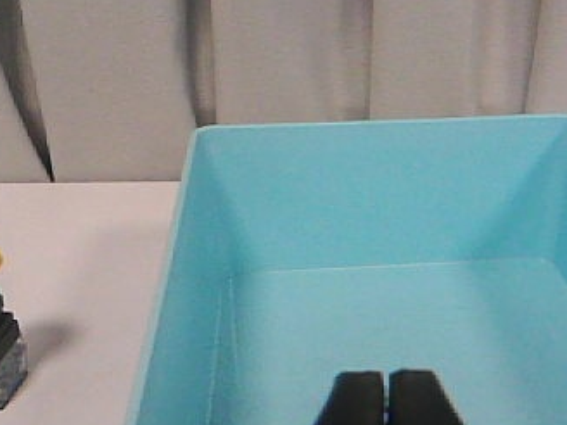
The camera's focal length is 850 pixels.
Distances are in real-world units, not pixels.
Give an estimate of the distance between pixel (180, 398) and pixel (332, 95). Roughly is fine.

around 0.35 m

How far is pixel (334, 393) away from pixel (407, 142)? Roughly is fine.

around 0.43 m

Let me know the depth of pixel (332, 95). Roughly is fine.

around 0.66 m

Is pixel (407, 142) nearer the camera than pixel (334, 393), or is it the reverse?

pixel (334, 393)

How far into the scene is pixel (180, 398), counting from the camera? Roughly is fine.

around 0.36 m

